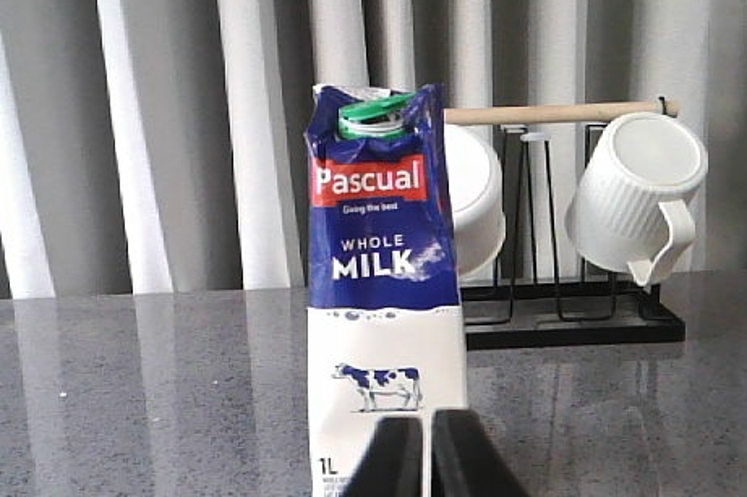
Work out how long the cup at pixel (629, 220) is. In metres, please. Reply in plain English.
Roughly 0.117 m.
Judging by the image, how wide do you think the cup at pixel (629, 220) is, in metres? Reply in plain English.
Around 0.083 m across.
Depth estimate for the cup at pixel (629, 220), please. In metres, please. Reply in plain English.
Depth: 0.557 m.
